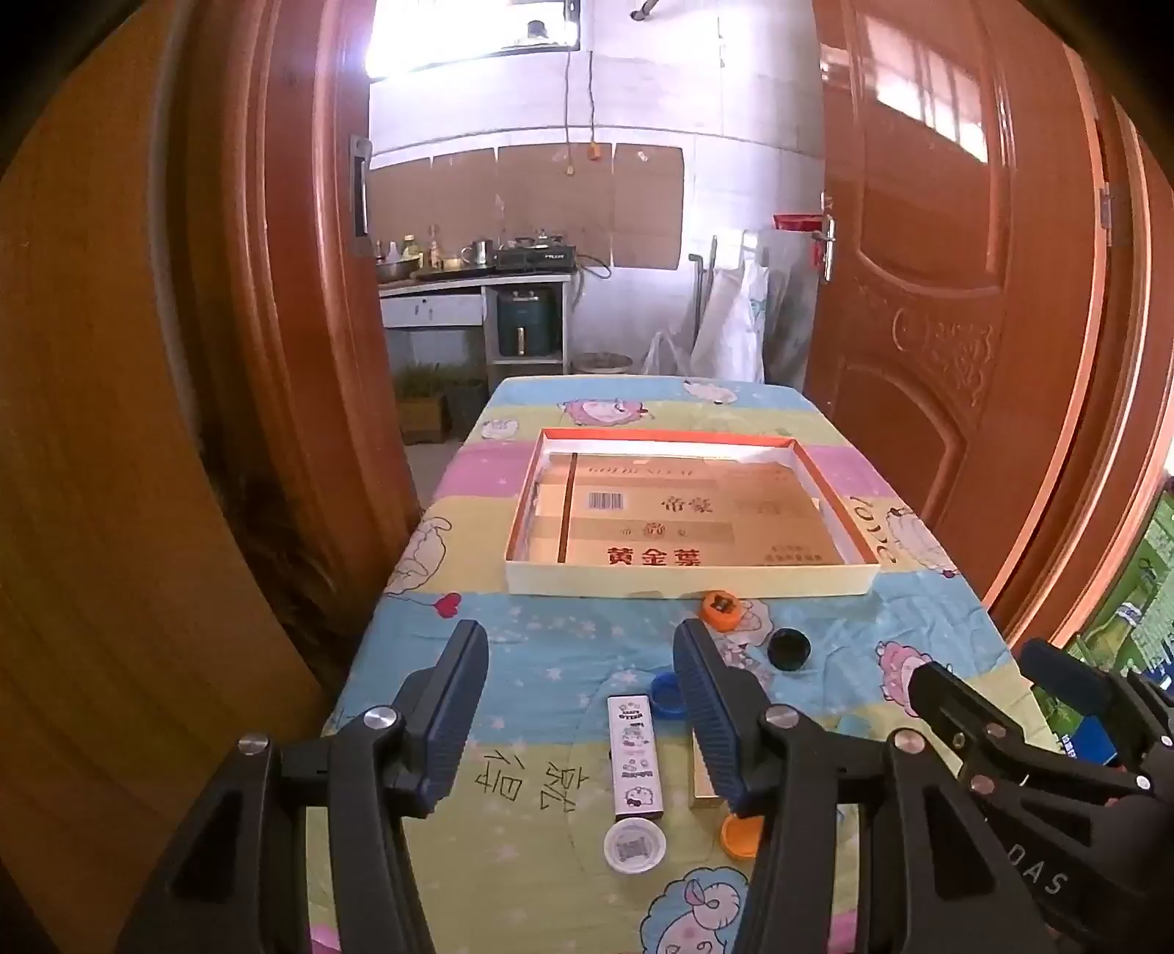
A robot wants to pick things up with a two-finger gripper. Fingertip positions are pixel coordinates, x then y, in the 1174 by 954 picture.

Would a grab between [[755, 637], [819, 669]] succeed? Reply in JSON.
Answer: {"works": true}

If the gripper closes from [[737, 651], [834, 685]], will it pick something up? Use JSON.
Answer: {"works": false, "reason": "slips"}

